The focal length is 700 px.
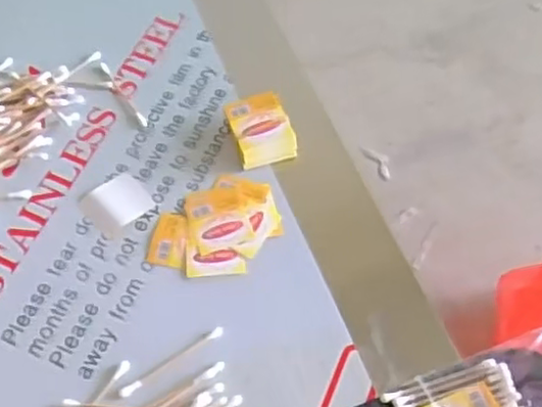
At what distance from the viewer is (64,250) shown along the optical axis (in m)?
0.479

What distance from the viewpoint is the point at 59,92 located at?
541 mm

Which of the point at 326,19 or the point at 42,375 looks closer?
the point at 42,375

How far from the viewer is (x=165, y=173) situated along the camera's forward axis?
507 millimetres

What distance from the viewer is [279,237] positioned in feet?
1.562

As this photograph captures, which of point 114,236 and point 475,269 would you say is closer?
point 114,236

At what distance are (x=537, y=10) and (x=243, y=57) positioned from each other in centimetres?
86.3

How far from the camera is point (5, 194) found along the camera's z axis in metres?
0.497

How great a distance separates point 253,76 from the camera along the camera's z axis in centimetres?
55.3

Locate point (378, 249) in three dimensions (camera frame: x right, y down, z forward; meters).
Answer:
(0.072, 0.030, 0.469)

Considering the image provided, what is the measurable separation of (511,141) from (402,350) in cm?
71.7

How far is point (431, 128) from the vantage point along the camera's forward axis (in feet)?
3.629

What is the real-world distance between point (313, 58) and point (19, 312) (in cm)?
82.6

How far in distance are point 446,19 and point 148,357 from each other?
3.262 ft

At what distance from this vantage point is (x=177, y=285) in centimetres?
46.2

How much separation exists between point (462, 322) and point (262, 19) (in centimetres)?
55.8

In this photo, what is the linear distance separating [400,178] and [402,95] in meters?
0.174

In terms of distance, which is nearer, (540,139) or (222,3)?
(222,3)

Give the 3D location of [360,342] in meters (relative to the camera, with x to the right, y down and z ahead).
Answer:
(0.056, 0.087, 0.439)

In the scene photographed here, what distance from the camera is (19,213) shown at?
1.613 ft

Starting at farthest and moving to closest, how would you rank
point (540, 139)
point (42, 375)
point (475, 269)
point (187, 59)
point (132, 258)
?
point (540, 139)
point (475, 269)
point (187, 59)
point (132, 258)
point (42, 375)

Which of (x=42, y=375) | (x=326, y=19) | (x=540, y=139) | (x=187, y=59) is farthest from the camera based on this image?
(x=326, y=19)

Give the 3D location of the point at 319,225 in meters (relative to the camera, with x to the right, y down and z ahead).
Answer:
(0.034, 0.015, 0.481)
